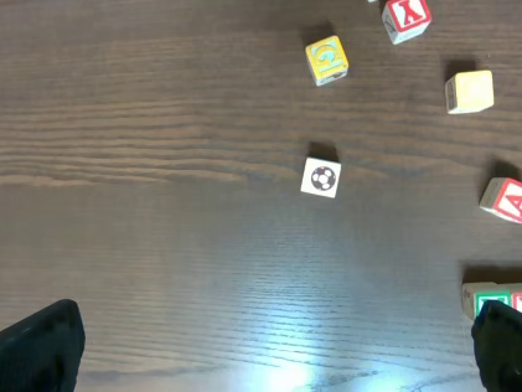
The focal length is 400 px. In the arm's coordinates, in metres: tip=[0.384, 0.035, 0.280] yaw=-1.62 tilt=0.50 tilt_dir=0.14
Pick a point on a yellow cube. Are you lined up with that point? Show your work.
Yellow cube: at (468, 88)
Spot straight below the gripper: (305, 226)
Gap right in the image ~ 0.136 m
Gap up in the image ~ 0.120 m
Image right, in the arm's axes = (cos(yaw), sin(yaw)) = (cos(-1.62), sin(-1.62)) = (-0.049, -0.999)
Image up, in the arm's axes = (-sin(yaw), cos(yaw)) = (0.999, -0.049)
Move = gap right * image right + gap up * image up = 0.136 * (-0.049, -0.999) + 0.120 * (0.999, -0.049) = (0.113, -0.142) m
Goal = tip + move = (0.384, 0.035) + (0.113, -0.142) = (0.497, -0.107) m
Distance to move = sqrt(0.113**2 + (-0.142)**2) = 0.181 m
Lined up (within 0.02 m)? 0.181 >= 0.02, so no
